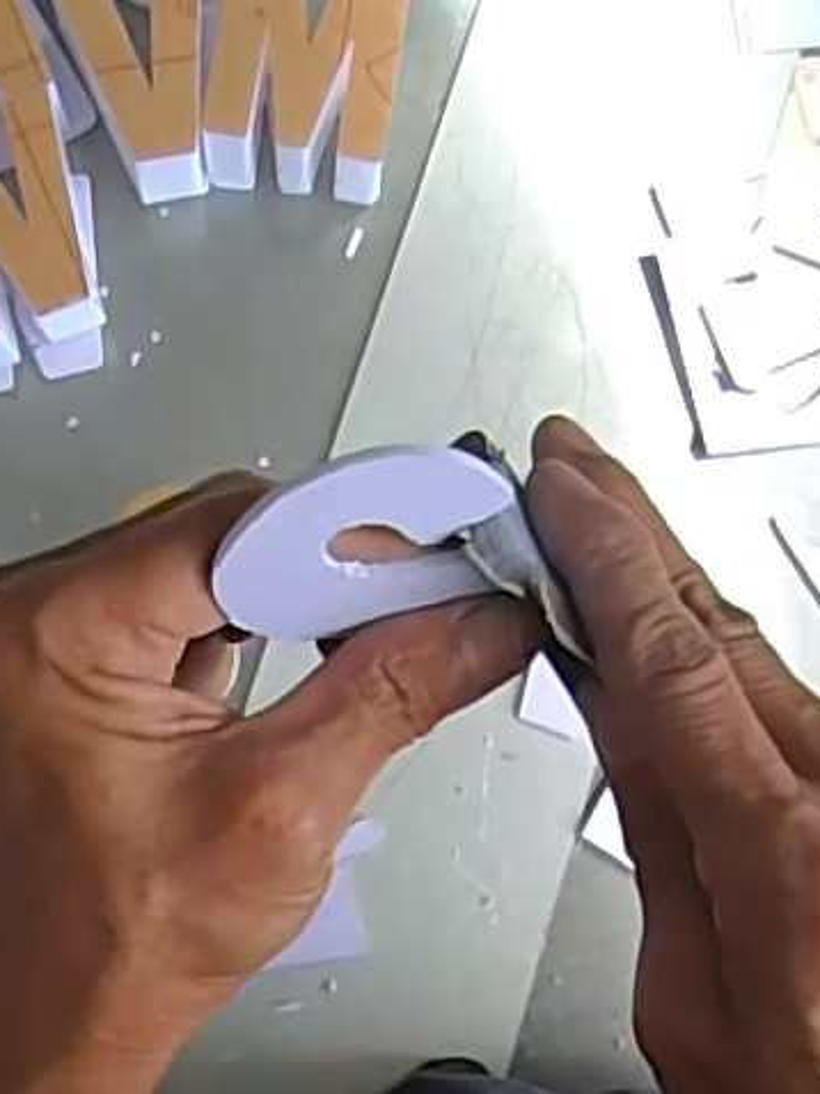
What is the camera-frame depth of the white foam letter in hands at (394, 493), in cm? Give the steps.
Edge pixels: (211, 582), (516, 498)
Real size across the view ≈ 5.6 cm
Apparent size = √((516 - 211)² + (582 - 498)²) = 316 px
Focal length ≈ 1290 px
Depth = focal length × real size / apparent size = 1290 × 5.6 / 316 = 22.9 cm
